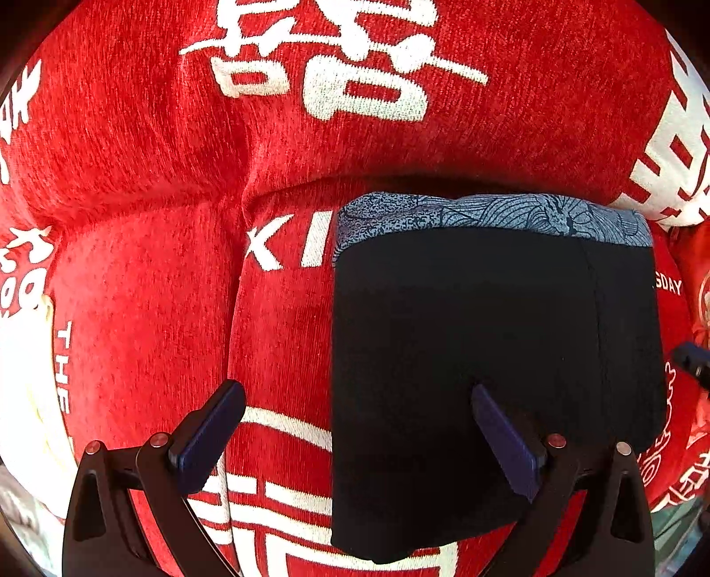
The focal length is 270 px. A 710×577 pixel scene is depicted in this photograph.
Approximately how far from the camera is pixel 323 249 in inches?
8.36

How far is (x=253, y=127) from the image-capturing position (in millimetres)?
166

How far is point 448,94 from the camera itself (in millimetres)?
114

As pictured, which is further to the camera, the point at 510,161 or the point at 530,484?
the point at 510,161

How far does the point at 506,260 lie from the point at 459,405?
0.263ft

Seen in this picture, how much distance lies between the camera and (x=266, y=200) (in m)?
0.234

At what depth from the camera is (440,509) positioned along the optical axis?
0.094 metres

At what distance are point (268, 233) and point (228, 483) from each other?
0.220m

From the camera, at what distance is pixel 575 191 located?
0.158 m

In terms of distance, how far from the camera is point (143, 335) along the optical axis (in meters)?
0.188

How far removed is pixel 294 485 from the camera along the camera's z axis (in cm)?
16.5

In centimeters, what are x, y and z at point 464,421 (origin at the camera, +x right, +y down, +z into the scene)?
(5.0, 5.6, 10.8)

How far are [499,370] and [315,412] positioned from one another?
0.410 feet

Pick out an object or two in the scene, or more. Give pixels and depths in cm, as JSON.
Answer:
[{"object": "black pants", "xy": [487, 354], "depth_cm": 11.7}, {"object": "blue-grey patterned waistband", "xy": [487, 215], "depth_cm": 13.8}, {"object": "red sofa cover", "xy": [146, 289], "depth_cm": 19.9}]

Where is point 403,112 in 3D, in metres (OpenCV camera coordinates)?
(0.028, -0.107, 0.127)

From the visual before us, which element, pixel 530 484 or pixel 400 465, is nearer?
pixel 530 484

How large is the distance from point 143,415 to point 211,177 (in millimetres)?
217

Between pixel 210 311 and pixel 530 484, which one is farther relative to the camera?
pixel 210 311
